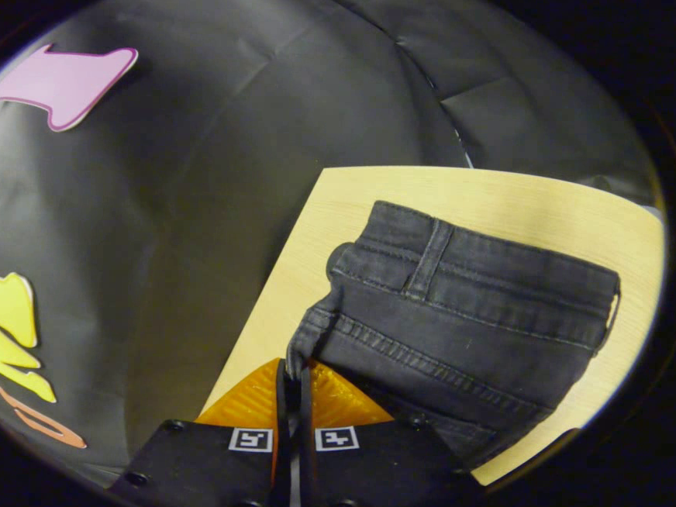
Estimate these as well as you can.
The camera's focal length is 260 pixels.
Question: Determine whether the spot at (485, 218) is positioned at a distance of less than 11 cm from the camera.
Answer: Nope.

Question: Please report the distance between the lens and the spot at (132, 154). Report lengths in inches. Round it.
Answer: Approx. 7 in.

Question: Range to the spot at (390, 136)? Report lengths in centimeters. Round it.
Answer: Approx. 42 cm.

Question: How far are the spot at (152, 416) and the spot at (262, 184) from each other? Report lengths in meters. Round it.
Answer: Approx. 0.54 m.

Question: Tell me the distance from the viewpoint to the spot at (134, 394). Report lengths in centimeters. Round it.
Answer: Approx. 25 cm.

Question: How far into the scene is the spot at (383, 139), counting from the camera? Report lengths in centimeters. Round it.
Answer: Approx. 42 cm.

